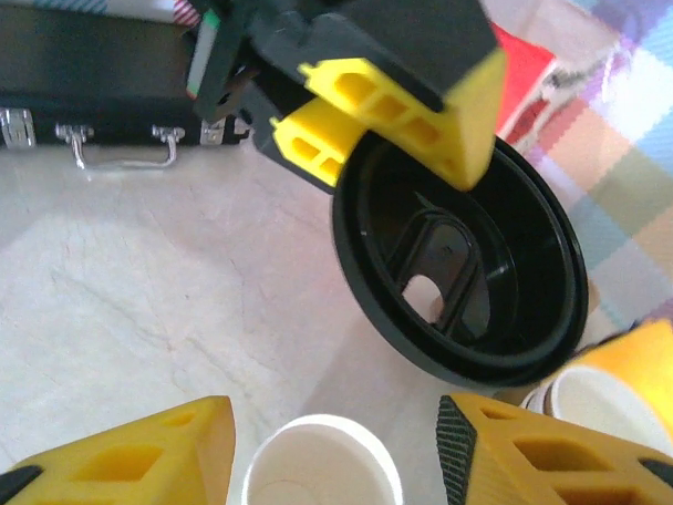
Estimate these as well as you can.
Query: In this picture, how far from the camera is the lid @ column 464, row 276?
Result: 15.0 centimetres.
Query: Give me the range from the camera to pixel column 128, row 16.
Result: 60.9 centimetres.
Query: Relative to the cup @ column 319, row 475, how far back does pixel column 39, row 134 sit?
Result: 10.2 centimetres.
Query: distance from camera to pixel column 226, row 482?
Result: 8.8 centimetres.
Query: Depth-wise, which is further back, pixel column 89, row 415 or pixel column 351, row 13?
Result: Pixel column 89, row 415.
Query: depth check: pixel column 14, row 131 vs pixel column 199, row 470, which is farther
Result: Pixel column 14, row 131.
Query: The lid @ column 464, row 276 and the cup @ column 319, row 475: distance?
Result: 25.5 centimetres.
